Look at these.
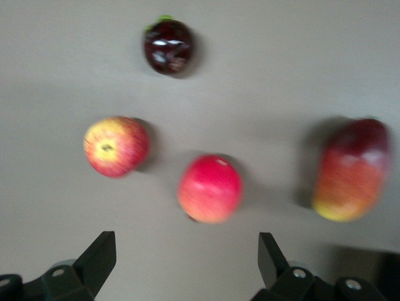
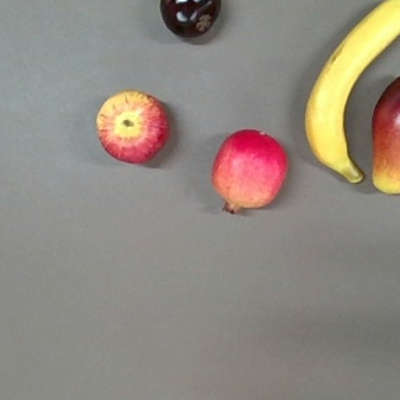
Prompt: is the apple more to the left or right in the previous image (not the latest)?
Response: left

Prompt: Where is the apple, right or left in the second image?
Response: left

